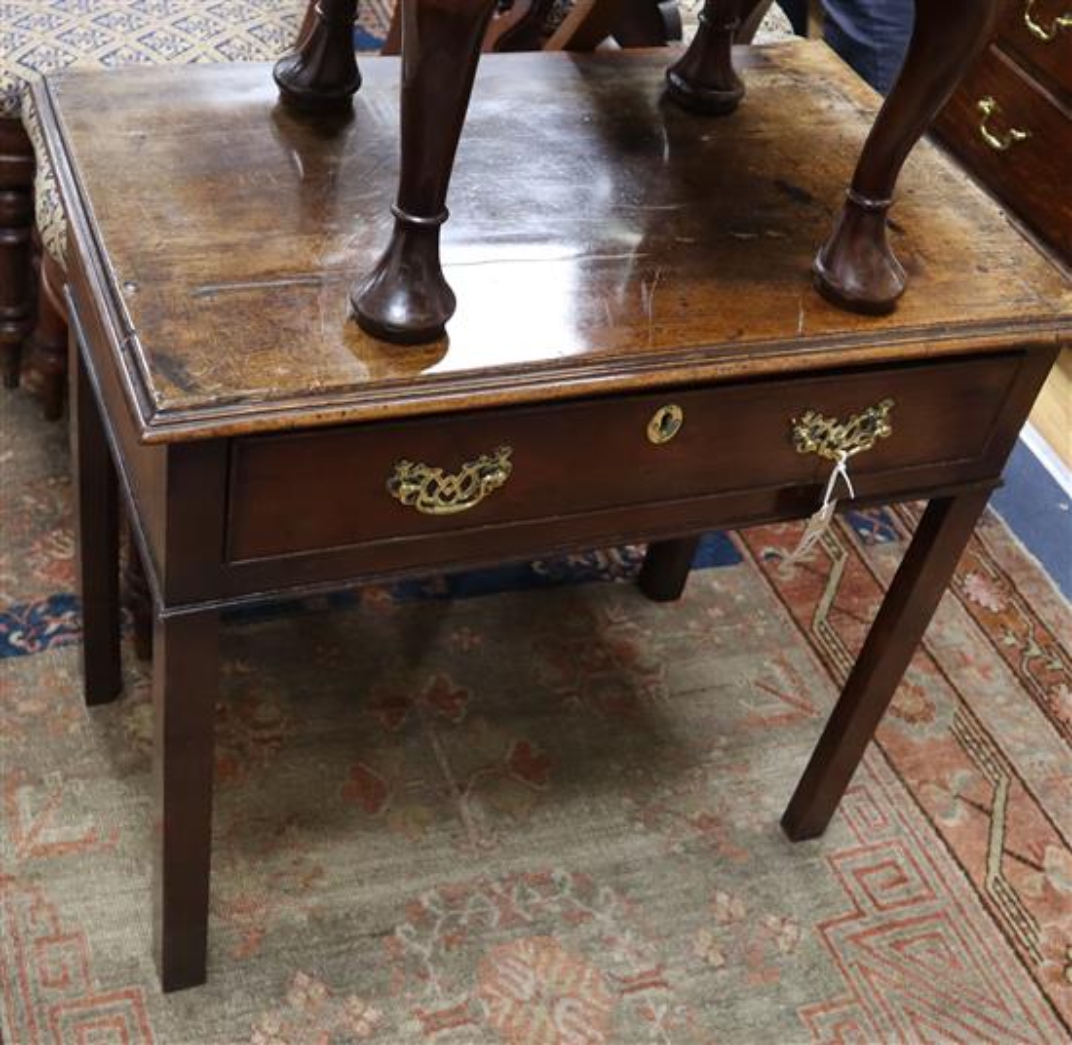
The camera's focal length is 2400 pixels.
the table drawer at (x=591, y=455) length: 0.58 meters
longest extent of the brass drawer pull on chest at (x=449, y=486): 0.09 meters
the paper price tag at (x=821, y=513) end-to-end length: 0.10 meters
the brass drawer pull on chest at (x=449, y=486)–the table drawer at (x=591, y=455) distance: 0.12 meters
